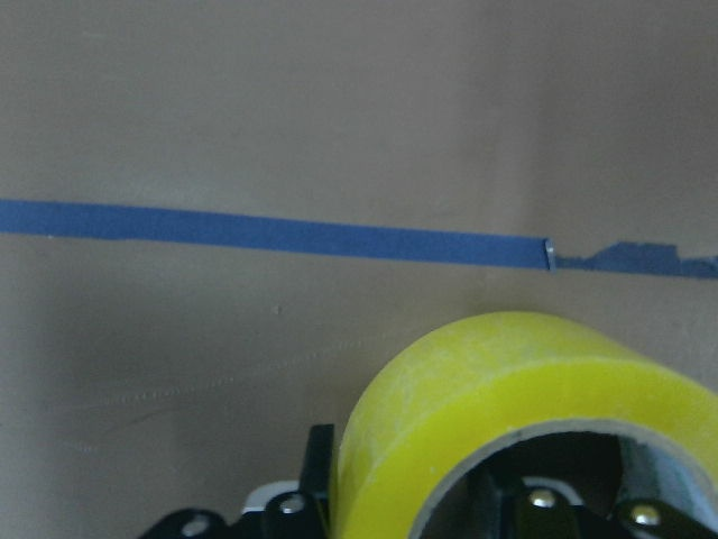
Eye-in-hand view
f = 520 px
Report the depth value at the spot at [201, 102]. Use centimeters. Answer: 15.4
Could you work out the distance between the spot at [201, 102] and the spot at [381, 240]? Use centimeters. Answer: 6.8
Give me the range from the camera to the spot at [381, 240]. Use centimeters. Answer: 16.1
